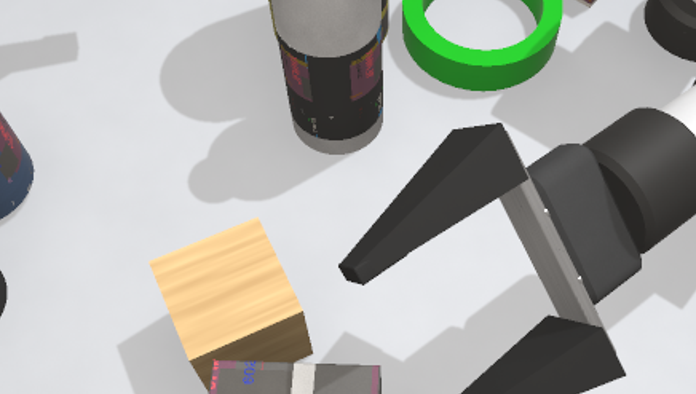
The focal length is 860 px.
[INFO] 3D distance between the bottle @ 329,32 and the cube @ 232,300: 0.139 m
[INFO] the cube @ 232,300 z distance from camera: 0.409 m
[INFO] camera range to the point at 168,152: 0.524 m
